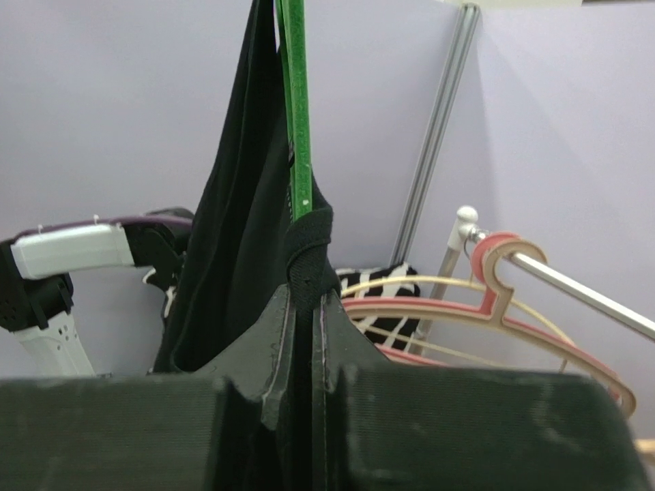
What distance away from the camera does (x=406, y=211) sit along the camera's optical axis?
46.82 inches

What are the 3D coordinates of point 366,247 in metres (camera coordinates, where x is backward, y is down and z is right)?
(-1.191, 0.004, 0.101)

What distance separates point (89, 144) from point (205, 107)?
22.0cm

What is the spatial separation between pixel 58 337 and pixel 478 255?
0.589 meters

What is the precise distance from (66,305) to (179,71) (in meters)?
0.448

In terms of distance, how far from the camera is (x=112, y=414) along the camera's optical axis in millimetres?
32

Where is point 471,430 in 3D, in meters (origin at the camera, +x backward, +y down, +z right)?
(-0.032, 0.013, 0.010)

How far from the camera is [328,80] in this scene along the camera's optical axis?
3.069 feet

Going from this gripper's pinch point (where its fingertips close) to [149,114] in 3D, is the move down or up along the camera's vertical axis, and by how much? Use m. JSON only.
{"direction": "up", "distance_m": 0.258}

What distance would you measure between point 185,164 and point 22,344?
1.395 feet

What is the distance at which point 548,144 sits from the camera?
86.1cm

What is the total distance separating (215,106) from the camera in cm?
83.1

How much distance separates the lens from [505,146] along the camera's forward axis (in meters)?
0.946

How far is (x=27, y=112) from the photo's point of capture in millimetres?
703

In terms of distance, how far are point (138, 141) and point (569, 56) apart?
80.9 cm

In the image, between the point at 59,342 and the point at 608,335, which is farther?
the point at 608,335

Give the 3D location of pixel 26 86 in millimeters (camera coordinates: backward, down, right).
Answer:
(-687, -262, -493)

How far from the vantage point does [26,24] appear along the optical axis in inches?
25.79

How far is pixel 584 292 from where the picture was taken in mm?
514

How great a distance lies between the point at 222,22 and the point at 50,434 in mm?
867

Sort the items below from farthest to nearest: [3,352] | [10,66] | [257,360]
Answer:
[3,352], [10,66], [257,360]

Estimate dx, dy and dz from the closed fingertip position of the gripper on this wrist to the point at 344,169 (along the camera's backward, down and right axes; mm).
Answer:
(-904, -198, 49)

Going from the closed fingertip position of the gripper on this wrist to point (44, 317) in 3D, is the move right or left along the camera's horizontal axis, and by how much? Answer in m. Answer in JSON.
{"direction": "left", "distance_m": 0.379}

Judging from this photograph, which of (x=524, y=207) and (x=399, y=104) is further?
(x=399, y=104)

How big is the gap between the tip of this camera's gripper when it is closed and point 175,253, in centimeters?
38.8

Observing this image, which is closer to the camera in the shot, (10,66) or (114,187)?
(10,66)

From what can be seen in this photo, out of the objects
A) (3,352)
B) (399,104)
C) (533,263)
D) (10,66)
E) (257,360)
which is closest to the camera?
(257,360)
